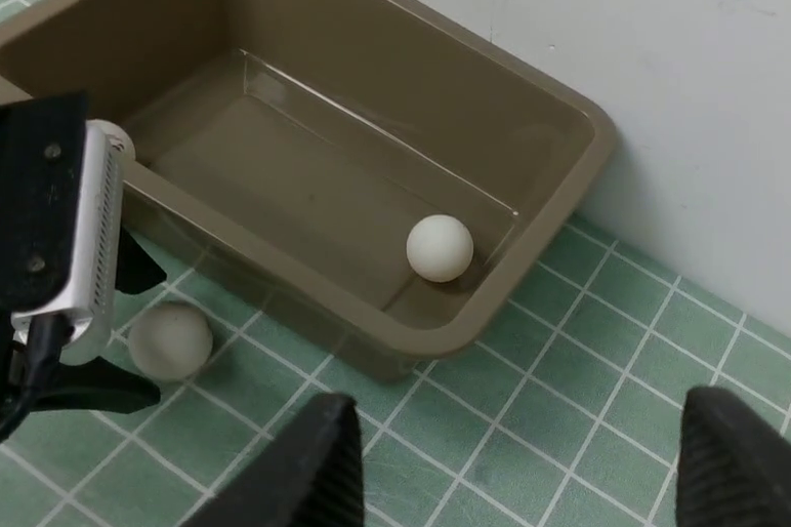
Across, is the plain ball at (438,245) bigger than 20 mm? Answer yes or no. yes
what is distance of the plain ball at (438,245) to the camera 21.3 in
